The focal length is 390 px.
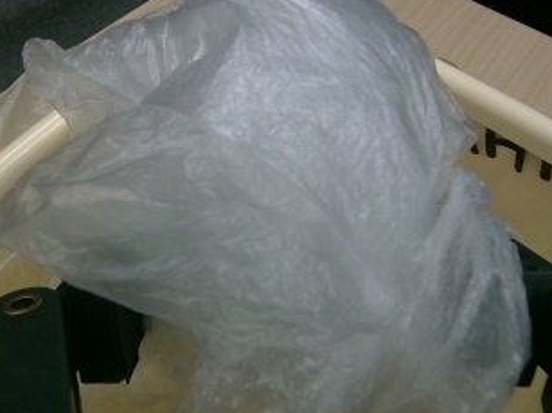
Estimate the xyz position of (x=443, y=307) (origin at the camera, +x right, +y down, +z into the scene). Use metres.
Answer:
(0.029, 0.018, 0.071)

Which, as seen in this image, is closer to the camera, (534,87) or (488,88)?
(488,88)

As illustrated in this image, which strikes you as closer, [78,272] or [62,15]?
[78,272]

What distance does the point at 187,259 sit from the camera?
0.07m

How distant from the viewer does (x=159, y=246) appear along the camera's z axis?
6.6 cm

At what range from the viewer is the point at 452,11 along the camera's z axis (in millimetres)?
391

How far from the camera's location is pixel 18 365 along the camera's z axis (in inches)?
2.06

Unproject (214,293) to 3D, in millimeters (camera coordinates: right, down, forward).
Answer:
(-10, 15, 66)

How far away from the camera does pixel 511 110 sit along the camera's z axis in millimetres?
133

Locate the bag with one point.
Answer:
(270, 212)

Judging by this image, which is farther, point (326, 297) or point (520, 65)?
point (520, 65)

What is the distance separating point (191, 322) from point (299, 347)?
1.9cm

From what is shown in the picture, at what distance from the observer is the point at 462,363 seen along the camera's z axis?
0.07 m

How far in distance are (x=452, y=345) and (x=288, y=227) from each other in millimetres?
36

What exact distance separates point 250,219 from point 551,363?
61mm

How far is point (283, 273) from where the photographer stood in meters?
0.07

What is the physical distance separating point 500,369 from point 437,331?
13 mm

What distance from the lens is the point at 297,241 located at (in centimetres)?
6.7
